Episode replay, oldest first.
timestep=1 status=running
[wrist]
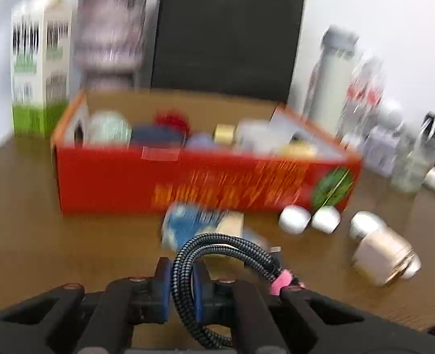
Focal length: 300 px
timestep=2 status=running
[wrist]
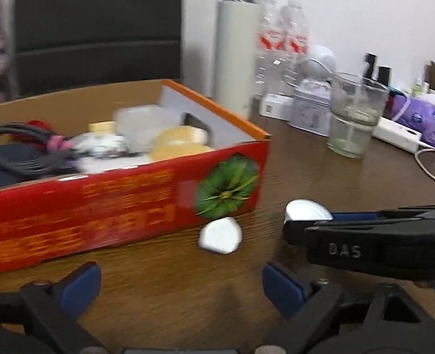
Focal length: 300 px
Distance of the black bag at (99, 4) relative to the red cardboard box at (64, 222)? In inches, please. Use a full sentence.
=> The direct distance between the red cardboard box at (64, 222) and the black bag at (99, 4) works out to 13.0 inches.
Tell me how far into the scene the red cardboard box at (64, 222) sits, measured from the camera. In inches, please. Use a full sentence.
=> Relative to the camera, the red cardboard box at (64, 222) sits at a depth of 7.0 inches.
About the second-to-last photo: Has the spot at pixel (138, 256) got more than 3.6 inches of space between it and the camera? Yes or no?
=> yes
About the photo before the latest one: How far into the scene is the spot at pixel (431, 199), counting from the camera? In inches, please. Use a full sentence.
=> The estimated depth of the spot at pixel (431, 199) from the camera is 18.5 inches.
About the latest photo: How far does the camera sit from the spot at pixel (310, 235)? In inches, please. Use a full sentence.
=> The estimated depth of the spot at pixel (310, 235) from the camera is 6.5 inches.
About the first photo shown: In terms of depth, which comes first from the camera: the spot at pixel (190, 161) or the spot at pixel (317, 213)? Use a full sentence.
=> In the depth comparison of the spot at pixel (190, 161) and the spot at pixel (317, 213), the closer one is the spot at pixel (190, 161).
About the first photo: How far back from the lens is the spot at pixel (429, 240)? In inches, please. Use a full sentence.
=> From where the picture was taken, the spot at pixel (429, 240) is about 13.1 inches away.
